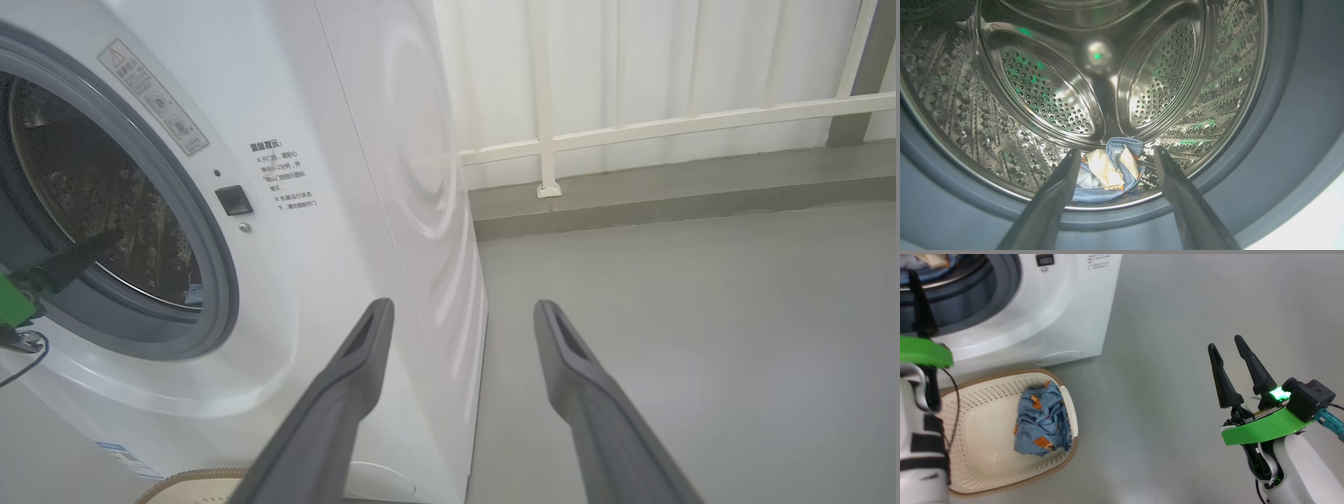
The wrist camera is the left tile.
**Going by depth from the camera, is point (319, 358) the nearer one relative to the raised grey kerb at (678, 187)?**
Yes.

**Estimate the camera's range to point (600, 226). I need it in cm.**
95.8cm.

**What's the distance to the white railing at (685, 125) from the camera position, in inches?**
36.9in.

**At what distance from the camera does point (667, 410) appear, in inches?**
19.3in.

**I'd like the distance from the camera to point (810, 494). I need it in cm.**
36.0cm.

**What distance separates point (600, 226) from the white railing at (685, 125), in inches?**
13.2in.

